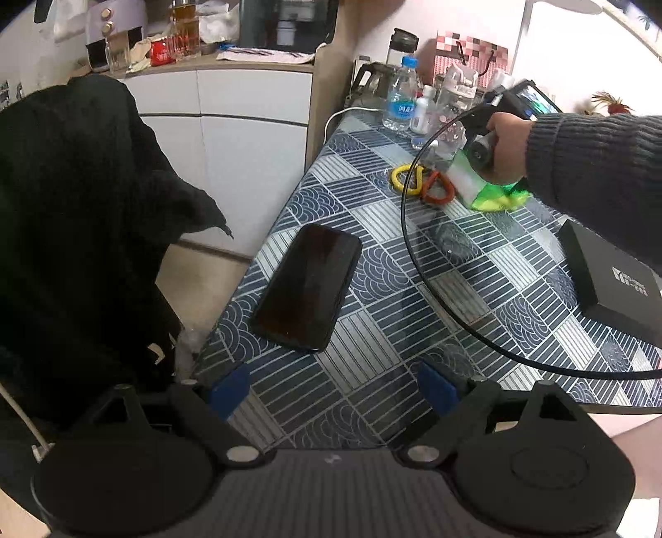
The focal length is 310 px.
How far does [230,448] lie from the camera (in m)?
0.06

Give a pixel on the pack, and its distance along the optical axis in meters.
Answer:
(492, 197), 0.423 meters

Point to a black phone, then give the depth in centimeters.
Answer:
(308, 286), 32.5 centimeters

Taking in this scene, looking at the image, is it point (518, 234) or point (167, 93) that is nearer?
point (518, 234)

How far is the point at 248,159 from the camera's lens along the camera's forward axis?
79.4cm

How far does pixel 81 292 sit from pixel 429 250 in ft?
1.36

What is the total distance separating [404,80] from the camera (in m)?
0.52

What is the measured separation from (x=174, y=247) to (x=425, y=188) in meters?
1.16

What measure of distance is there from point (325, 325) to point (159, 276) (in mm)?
1128

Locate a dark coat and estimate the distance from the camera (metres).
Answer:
[79,232], 0.224 metres

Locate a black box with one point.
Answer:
(608,277)

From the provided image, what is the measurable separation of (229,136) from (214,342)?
26.55 inches

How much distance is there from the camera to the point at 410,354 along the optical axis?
11.93 inches

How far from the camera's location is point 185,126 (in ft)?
2.40

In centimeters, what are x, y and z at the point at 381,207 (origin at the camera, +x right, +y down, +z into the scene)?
(7.1, -11.9, 43.2)

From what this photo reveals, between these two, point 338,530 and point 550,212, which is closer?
point 338,530

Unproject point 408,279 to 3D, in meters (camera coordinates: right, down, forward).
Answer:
(0.090, -0.013, 0.360)

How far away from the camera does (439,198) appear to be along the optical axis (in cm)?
46.7

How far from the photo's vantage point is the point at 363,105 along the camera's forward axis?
0.65 meters

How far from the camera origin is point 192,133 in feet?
2.46
